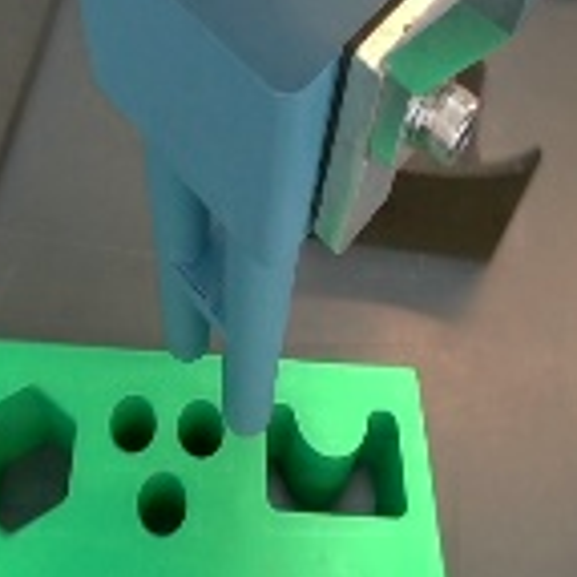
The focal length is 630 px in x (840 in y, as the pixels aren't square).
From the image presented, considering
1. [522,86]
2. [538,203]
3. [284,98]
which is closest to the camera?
[284,98]

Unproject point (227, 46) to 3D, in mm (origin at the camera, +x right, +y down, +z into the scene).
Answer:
(-12, -35, 119)

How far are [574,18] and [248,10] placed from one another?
49.9 centimetres

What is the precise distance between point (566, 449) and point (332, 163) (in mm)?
290

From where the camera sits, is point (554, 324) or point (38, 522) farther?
point (554, 324)

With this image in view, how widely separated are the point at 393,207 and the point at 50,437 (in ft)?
0.727

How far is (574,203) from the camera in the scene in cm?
45.4

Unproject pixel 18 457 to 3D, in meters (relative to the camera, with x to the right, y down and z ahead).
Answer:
(-0.142, 0.068, 0.322)

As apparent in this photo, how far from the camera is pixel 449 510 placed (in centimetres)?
35.1

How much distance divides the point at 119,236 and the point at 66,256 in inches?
1.36

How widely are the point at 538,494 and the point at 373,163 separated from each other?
27.4cm

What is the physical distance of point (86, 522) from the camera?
270mm

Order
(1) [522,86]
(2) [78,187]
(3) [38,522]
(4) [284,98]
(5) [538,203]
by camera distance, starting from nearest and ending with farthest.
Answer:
(4) [284,98] → (3) [38,522] → (2) [78,187] → (5) [538,203] → (1) [522,86]

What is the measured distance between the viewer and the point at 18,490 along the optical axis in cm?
31.7

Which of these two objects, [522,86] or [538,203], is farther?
[522,86]

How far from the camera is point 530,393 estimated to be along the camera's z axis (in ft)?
1.272

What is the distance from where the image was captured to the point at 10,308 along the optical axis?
0.361 m

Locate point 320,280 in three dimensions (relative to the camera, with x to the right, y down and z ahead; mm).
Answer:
(19, -4, 401)

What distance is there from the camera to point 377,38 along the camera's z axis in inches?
4.73

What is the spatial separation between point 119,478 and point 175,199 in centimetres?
13.6

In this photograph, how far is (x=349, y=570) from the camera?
11.01 inches

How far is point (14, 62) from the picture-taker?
423 millimetres

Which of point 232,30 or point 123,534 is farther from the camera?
point 123,534
